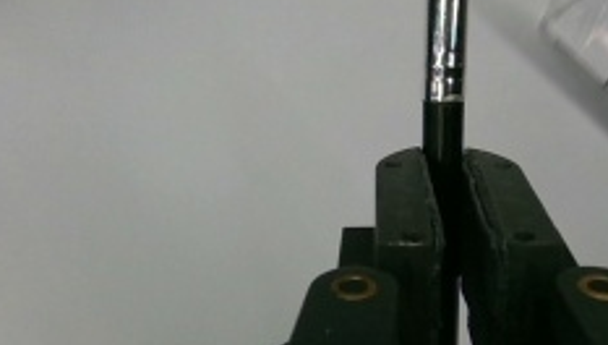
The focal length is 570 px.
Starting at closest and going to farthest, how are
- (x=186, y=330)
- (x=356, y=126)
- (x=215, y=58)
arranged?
(x=186, y=330) → (x=356, y=126) → (x=215, y=58)

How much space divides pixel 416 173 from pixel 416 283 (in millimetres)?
24

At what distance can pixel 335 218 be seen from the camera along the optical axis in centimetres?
22.0

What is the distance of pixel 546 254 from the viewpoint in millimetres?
71

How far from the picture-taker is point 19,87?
260 mm

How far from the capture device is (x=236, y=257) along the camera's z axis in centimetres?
21.9

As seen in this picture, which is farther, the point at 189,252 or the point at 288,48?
the point at 288,48

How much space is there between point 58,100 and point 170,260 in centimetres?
8.8

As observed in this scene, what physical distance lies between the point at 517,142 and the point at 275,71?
10.7 centimetres

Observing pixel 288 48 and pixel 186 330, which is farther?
pixel 288 48

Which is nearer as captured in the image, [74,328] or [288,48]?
[74,328]

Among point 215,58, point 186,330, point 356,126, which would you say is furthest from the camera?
point 215,58

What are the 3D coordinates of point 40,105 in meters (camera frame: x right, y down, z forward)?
(-0.108, -0.028, 0.256)

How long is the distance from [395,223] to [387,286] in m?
0.013

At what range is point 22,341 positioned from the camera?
218 millimetres

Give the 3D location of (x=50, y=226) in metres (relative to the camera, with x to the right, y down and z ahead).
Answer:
(-0.095, 0.020, 0.234)

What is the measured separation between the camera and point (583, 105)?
8.88 inches

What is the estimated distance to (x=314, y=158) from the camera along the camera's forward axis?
0.231 metres

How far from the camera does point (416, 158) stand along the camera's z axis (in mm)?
101

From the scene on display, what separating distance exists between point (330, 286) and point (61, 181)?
0.196 metres

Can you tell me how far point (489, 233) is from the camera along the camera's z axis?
3.03 inches

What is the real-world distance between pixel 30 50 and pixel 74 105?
0.122 feet

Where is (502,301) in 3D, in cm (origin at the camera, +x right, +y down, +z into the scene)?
(2.6, 1.7, 7.2)
